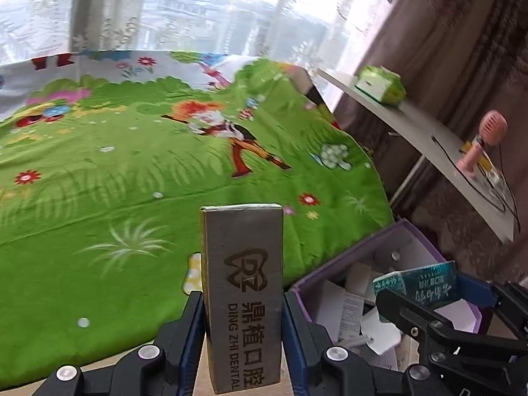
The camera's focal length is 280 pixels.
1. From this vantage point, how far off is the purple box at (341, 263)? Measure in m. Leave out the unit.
0.359
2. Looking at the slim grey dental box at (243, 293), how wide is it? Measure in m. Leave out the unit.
0.030
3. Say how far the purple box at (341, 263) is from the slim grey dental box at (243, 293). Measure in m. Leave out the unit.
0.292
